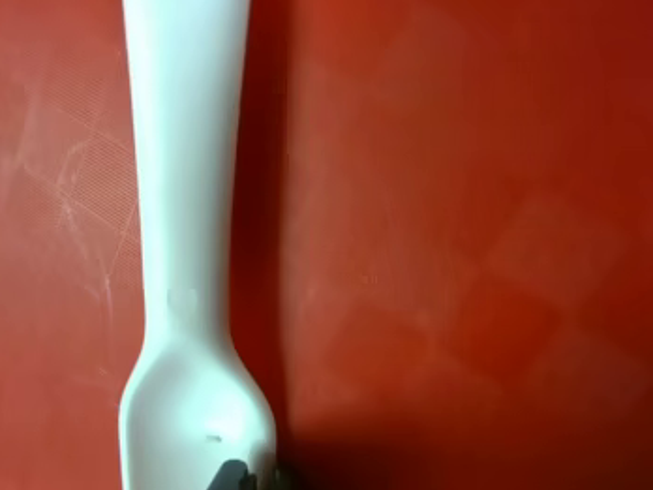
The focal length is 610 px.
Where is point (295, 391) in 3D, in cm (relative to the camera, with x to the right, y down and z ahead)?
(-0.5, 2.3, 9.6)

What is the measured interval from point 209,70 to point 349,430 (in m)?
0.06

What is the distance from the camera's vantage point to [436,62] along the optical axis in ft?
0.27

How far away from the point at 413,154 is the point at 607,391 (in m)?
0.04

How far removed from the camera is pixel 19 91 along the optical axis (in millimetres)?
102

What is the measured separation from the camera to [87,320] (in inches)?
4.18

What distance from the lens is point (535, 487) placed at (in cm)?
8.7

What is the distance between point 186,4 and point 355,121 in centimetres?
2.9

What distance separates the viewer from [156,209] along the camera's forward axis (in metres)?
0.09

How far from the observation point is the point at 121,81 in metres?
0.10

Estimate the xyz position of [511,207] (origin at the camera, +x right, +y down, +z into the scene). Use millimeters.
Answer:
(24, -5, 82)

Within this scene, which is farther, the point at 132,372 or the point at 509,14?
the point at 132,372

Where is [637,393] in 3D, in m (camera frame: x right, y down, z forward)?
(0.039, 0.019, 0.081)

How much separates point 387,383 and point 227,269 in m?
0.03

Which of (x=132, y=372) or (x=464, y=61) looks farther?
(x=132, y=372)

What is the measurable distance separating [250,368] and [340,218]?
29 millimetres

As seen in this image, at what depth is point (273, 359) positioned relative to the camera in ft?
0.31

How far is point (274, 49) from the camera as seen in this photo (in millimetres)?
87

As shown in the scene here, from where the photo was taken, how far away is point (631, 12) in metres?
0.07

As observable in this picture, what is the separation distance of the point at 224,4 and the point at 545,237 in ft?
0.17
